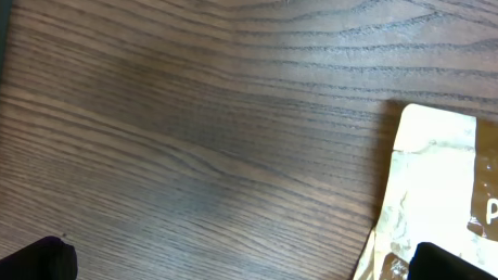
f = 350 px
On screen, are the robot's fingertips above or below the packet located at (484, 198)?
In the camera image, the robot's fingertips are below the packet located at (484, 198).
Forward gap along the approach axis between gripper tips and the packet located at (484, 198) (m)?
The forward offset of the packet located at (484, 198) from the gripper's fingertips along the gripper's axis is 0.085 m.
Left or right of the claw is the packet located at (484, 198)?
To bring the tool in line with the packet located at (484, 198), nudge it right.
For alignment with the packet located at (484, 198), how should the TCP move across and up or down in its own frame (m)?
To line the gripper up with the packet located at (484, 198) in its own frame, it should move 0.135 m right and 0.044 m down.
